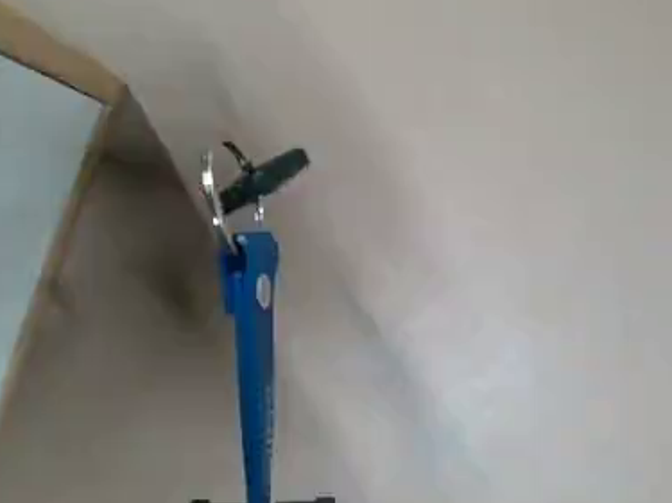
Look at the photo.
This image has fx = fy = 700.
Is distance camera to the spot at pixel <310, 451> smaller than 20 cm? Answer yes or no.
No

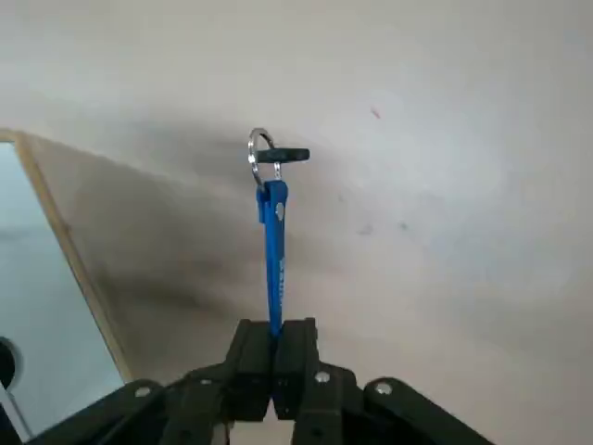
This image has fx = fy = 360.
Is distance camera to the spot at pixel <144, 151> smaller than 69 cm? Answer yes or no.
Yes

